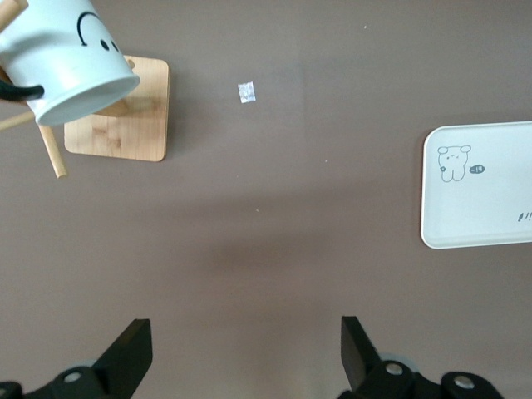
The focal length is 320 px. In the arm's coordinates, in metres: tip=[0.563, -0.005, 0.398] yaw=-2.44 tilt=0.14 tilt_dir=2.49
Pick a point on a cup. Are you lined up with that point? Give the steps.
Cup: at (65, 66)
Where the gripper would land: (255, 188)
Gap right in the picture: about -0.138 m
Gap up in the picture: about 0.148 m
Picture right, in the arm's axes = (cos(yaw), sin(yaw)) = (cos(-2.44), sin(-2.44)) = (-0.764, -0.645)
Picture up, in the arm's axes = (-sin(yaw), cos(yaw)) = (0.645, -0.764)
Move = gap right * picture right + gap up * picture up = -0.138 * (-0.764, -0.645) + 0.148 * (0.645, -0.764) = (0.201, -0.024) m
Goal = tip + move = (0.563, -0.005) + (0.201, -0.024) = (0.764, -0.029) m
Length of the move = sqrt(0.201^2 + (-0.024)^2) = 0.202 m
Lined up (within 0.02 m)? 0.202 >= 0.02, so no
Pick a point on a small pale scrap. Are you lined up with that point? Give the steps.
Small pale scrap: at (246, 91)
Where the gripper would land: (255, 188)
Gap right in the picture: about -0.011 m
Gap up in the picture: about 0.159 m
Picture right, in the arm's axes = (cos(yaw), sin(yaw)) = (cos(-2.44), sin(-2.44)) = (-0.764, -0.645)
Picture up, in the arm's axes = (-sin(yaw), cos(yaw)) = (0.645, -0.764)
Move = gap right * picture right + gap up * picture up = -0.011 * (-0.764, -0.645) + 0.159 * (0.645, -0.764) = (0.111, -0.114) m
Goal = tip + move = (0.563, -0.005) + (0.111, -0.114) = (0.674, -0.119) m
Length of the move = sqrt(0.111^2 + (-0.114)^2) = 0.159 m
Lined up (within 0.02 m)? 0.159 >= 0.02, so no
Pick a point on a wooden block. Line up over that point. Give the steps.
Wooden block: at (134, 135)
Where the gripper would land: (255, 188)
Gap right in the picture: about -0.194 m
Gap up in the picture: about 0.094 m
Picture right, in the arm's axes = (cos(yaw), sin(yaw)) = (cos(-2.44), sin(-2.44)) = (-0.764, -0.645)
Picture up, in the arm's axes = (-sin(yaw), cos(yaw)) = (0.645, -0.764)
Move = gap right * picture right + gap up * picture up = -0.194 * (-0.764, -0.645) + 0.094 * (0.645, -0.764) = (0.209, 0.053) m
Goal = tip + move = (0.563, -0.005) + (0.209, 0.053) = (0.772, 0.048) m
Length of the move = sqrt(0.209^2 + 0.053^2) = 0.216 m
Already lined up (within 0.02 m)? 0.216 >= 0.02, so no
